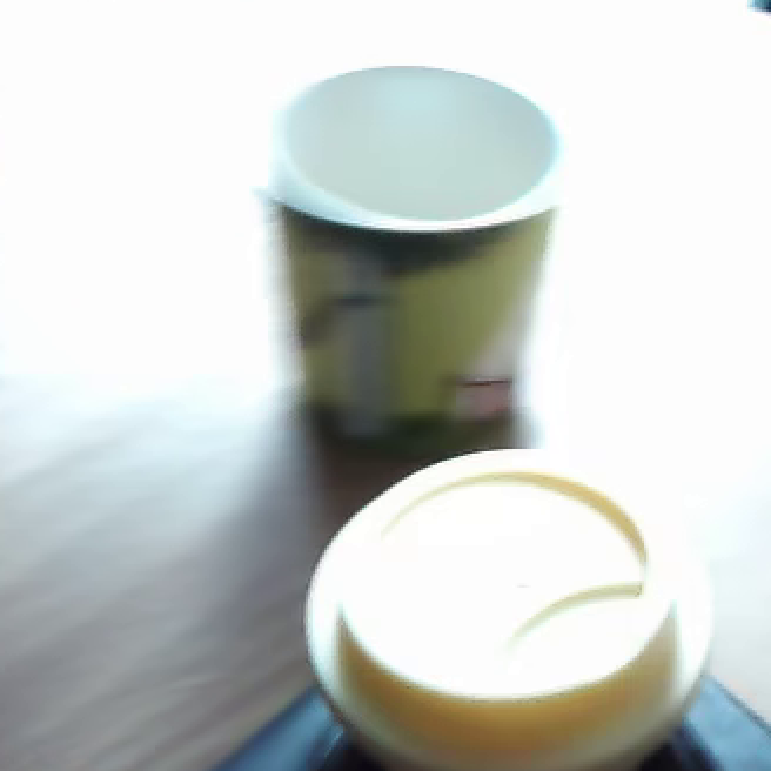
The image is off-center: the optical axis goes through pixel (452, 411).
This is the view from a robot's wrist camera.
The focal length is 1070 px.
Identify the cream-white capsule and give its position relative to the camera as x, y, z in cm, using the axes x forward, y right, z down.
8.8, 0.5, 2.0
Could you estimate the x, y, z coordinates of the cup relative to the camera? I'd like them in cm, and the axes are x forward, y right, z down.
23.9, -0.9, -3.7
